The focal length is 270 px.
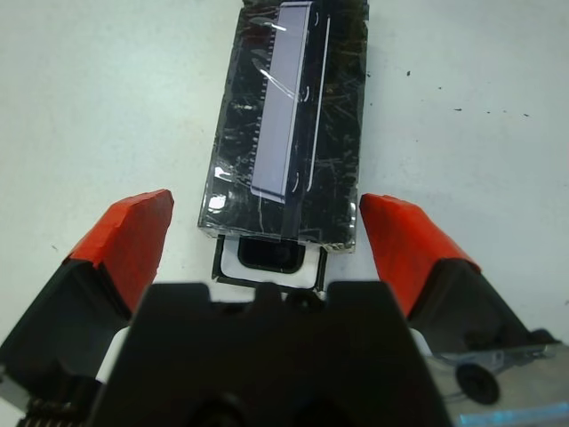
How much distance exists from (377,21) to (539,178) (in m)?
0.12

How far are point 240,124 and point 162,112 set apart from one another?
62 millimetres

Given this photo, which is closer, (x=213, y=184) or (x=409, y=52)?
(x=213, y=184)

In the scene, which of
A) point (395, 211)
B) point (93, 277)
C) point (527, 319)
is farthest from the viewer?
point (527, 319)

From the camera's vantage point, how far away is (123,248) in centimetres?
8.5

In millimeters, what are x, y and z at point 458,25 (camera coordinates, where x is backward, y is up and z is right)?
(-136, 103, 100)

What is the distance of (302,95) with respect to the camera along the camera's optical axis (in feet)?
0.35

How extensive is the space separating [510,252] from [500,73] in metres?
0.09

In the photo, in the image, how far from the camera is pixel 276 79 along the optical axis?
0.11m

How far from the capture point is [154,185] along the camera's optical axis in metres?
0.14

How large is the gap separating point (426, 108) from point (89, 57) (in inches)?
7.18

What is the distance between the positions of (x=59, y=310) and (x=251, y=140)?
8.1 cm

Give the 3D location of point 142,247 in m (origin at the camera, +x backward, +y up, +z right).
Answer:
(-0.096, -0.009, -0.045)

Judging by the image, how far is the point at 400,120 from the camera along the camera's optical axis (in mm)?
138

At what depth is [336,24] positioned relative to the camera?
0.373 feet

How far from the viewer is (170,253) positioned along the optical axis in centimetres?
14.4

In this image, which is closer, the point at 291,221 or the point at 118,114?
the point at 291,221

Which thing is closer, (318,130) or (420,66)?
(318,130)

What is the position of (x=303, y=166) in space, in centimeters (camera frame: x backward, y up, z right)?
(-10.3, 2.2, 1.4)

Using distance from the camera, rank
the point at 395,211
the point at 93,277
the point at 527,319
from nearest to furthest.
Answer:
the point at 93,277, the point at 395,211, the point at 527,319

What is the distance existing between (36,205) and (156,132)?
7.9 cm

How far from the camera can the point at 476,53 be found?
136 mm

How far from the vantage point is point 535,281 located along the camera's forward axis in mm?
135
